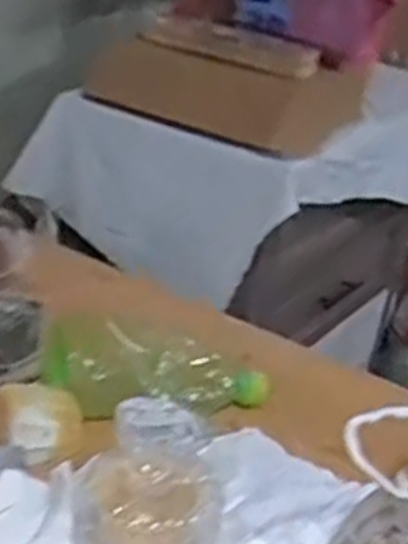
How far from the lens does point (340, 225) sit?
5.405 ft

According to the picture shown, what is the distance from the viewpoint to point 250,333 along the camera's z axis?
940 mm

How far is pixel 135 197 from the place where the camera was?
1.442m

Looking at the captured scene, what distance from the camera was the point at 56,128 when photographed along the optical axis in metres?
1.486

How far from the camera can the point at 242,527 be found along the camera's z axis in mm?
667

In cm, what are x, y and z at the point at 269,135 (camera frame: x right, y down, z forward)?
(9.5, -19.7, 147.4)

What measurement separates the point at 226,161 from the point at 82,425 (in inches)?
26.85

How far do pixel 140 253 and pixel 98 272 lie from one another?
554 mm

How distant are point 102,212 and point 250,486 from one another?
833 mm

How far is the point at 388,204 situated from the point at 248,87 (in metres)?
0.402

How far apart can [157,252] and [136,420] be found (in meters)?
0.799

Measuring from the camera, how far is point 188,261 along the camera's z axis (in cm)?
143.8

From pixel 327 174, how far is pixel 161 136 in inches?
10.06

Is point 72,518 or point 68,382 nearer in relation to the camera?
point 72,518

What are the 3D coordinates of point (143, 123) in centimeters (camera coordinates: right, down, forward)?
(-8.5, -20.3, 138.1)

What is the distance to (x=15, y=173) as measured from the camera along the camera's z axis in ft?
5.218

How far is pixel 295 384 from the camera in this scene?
928 millimetres

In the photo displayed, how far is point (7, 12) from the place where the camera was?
73.65 inches

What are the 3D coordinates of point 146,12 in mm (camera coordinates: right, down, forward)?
(-104, -451, 1788)
